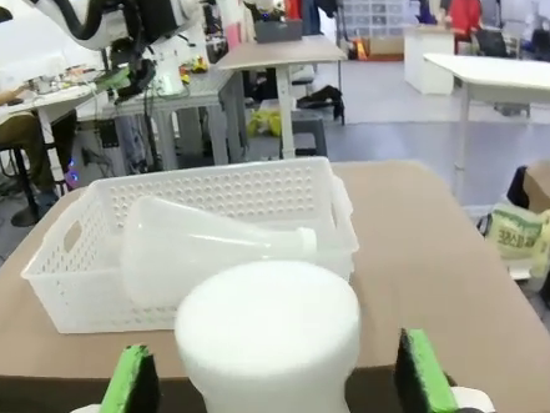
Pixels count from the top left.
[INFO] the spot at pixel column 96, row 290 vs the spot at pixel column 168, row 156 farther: The spot at pixel column 168, row 156
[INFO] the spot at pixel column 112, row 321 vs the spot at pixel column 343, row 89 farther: The spot at pixel column 343, row 89
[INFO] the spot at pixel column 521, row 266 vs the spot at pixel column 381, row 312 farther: The spot at pixel column 521, row 266
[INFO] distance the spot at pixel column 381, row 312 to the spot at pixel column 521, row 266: 146.6 centimetres
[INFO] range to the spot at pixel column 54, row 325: 37.4 centimetres
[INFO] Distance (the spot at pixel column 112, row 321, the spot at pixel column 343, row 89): 517.5 centimetres
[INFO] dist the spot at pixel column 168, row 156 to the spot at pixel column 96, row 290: 194.6 centimetres
